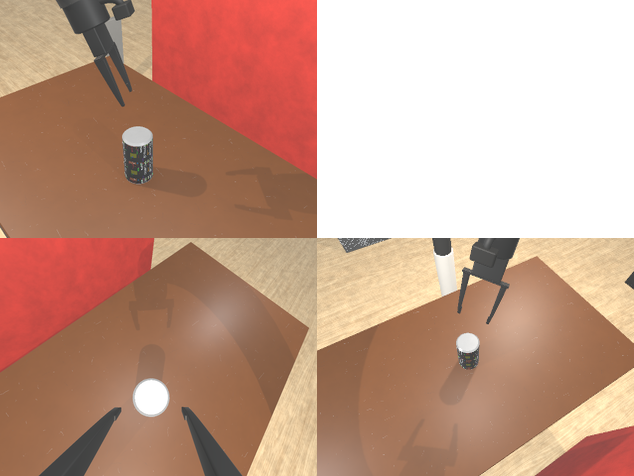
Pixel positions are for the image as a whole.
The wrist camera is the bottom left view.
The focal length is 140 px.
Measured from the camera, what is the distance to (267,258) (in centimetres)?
201.0

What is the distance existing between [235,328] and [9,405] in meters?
0.660

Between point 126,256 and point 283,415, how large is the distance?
1.705 meters

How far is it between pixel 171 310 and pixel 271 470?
4.729 ft

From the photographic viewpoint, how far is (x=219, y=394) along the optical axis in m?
0.392

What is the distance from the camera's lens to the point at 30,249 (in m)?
0.382

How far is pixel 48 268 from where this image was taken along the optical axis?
0.445 meters

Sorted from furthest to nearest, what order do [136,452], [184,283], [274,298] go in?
1. [274,298]
2. [184,283]
3. [136,452]

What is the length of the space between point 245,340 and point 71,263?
66.5 centimetres

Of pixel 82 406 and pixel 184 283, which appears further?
pixel 184 283

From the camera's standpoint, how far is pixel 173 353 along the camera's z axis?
0.413m

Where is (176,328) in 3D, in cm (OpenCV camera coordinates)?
(5.8, -9.3, 44.4)

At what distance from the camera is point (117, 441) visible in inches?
12.39

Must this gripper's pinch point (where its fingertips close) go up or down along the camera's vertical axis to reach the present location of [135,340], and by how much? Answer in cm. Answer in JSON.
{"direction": "up", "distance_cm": 10.7}

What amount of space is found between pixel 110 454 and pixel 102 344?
26.8 centimetres

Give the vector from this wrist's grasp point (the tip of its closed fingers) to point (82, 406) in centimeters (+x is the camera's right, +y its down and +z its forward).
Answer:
(-17.2, 5.9, 17.4)

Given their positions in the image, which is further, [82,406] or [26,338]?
[26,338]

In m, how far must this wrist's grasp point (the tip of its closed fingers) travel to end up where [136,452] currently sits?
0.229

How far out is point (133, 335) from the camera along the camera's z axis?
412 millimetres

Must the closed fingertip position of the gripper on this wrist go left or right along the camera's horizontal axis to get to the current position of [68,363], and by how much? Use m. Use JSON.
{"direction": "left", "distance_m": 0.223}

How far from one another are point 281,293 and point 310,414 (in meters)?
1.469

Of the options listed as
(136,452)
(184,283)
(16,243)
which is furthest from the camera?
(184,283)

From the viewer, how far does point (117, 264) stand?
649 millimetres

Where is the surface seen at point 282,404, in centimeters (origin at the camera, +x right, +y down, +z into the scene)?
(113.2, 43.2, 126.1)

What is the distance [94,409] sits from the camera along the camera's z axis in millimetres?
329

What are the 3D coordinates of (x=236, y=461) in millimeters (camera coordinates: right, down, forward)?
(192, 258, 340)

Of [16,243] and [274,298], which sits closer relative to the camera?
[16,243]
